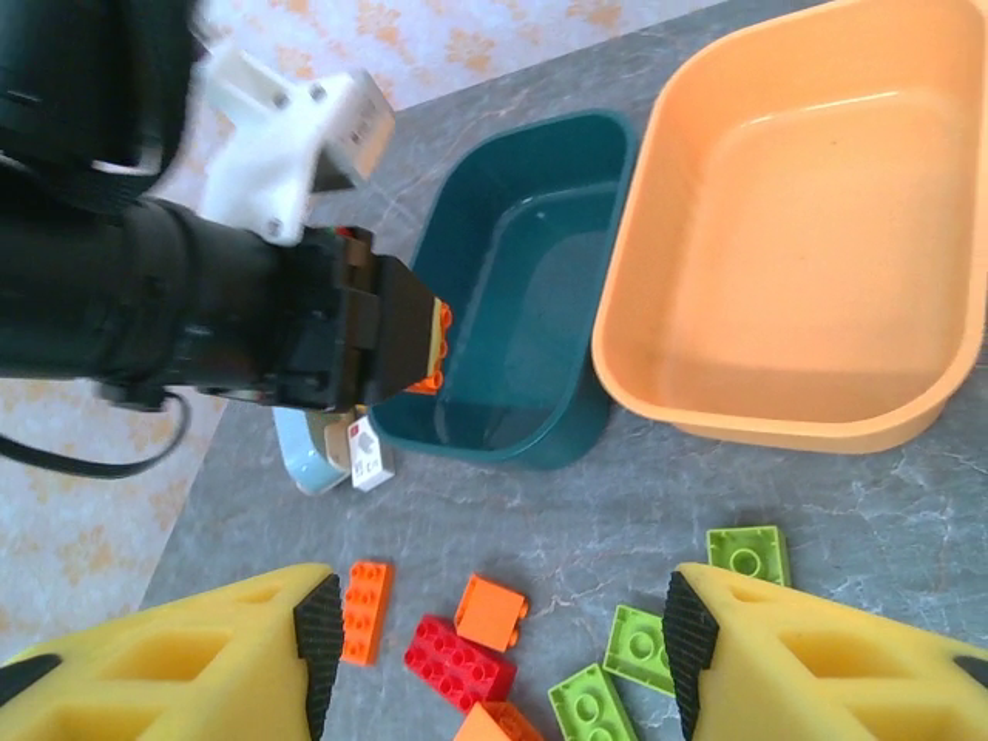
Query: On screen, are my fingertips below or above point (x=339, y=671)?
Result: above
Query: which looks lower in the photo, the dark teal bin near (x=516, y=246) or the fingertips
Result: the fingertips
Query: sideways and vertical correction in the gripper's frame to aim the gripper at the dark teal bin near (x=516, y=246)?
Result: 1.2 cm to the right, then 5.2 cm down
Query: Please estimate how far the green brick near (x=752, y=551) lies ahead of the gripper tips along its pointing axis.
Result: about 14.1 cm
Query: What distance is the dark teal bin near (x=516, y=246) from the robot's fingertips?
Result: about 40.6 cm
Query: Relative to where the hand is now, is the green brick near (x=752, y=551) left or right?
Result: right
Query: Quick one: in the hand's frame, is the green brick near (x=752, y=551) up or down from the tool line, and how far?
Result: 12.4 cm down
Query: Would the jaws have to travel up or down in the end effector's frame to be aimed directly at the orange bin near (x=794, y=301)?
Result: down
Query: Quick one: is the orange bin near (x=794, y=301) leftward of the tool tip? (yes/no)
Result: no
